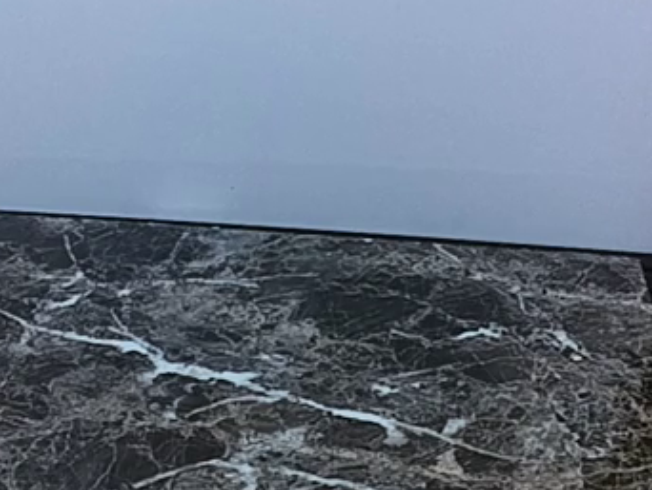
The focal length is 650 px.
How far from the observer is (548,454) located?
281 millimetres

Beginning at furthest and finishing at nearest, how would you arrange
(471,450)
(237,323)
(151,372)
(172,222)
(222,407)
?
(172,222) > (237,323) > (151,372) > (222,407) > (471,450)

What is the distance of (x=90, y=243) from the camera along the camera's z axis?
0.455 meters

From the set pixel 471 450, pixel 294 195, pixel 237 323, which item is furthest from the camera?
pixel 294 195

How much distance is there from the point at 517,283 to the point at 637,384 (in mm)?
106

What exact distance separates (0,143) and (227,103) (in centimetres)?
21.5

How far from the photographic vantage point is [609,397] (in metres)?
0.307

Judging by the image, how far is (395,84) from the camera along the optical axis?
0.426 meters

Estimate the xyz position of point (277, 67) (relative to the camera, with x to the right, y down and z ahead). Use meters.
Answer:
(-0.033, -0.121, 0.435)

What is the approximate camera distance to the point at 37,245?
454mm

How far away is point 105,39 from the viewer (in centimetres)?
44.4

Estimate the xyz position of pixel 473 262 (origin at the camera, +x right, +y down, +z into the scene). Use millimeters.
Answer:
(96, 11, 418)

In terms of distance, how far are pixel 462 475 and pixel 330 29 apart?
287 mm

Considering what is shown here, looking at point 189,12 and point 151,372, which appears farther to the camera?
point 189,12

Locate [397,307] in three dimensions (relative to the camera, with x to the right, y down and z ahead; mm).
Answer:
(42, 37, 380)

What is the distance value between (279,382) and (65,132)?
0.292 meters

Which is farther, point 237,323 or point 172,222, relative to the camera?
point 172,222

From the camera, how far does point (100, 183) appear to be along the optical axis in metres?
0.510

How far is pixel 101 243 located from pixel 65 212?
10.1 cm

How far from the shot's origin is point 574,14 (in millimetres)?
378

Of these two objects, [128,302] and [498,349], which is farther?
[128,302]

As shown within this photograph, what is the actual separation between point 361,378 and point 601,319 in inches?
5.91

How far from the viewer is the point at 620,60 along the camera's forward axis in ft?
1.270
